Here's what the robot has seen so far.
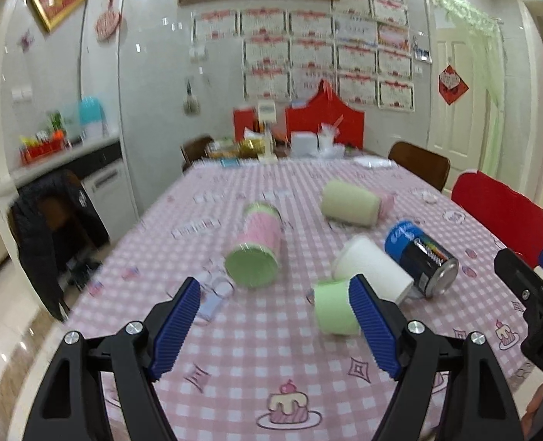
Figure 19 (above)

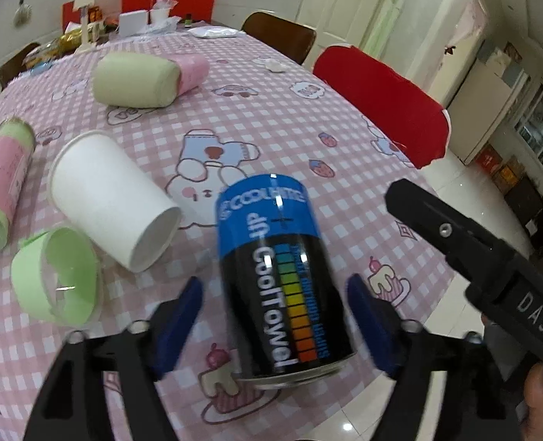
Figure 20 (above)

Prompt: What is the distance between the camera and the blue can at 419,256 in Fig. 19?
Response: 26.6 centimeters

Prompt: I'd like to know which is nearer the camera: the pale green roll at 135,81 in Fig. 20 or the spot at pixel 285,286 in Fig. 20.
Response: The spot at pixel 285,286 in Fig. 20

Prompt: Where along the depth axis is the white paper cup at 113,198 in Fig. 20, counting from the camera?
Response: 11.5 centimeters

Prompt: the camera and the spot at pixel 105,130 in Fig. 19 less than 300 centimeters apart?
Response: Yep

